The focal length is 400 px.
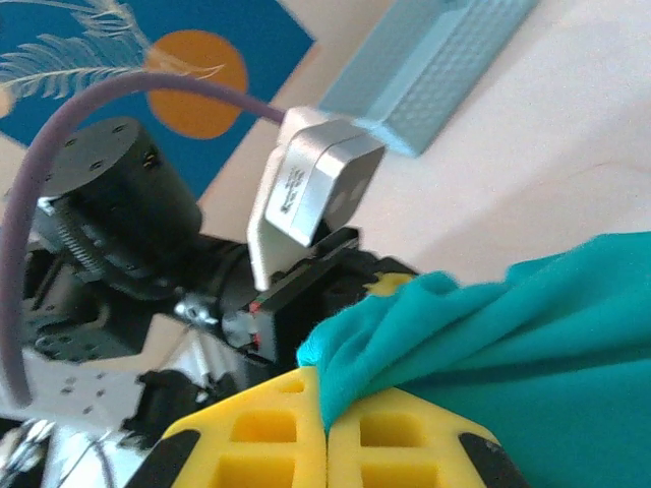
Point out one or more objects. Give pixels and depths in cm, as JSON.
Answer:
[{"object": "teal cloth", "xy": [407, 325], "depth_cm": 8.2}]

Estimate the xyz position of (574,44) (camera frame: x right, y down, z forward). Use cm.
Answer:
(27.9, -22.3, 44.1)

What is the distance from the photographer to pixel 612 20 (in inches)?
16.49

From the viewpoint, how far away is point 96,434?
391mm

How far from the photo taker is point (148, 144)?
0.18m

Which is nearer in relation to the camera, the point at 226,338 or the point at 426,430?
the point at 426,430

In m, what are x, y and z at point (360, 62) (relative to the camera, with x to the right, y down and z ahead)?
(0.060, -0.296, 0.648)

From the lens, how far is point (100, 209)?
0.17 m

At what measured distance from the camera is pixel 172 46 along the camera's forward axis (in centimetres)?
59.0

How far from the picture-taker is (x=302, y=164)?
147 mm

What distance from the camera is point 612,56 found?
1.303 feet

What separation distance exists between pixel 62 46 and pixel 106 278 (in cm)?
50.7

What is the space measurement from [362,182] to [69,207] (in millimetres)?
122

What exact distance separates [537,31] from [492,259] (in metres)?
0.32

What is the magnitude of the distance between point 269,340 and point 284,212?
5.0 cm

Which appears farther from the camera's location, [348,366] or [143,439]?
[143,439]

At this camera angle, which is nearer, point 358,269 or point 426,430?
point 426,430

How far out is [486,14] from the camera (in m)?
0.49
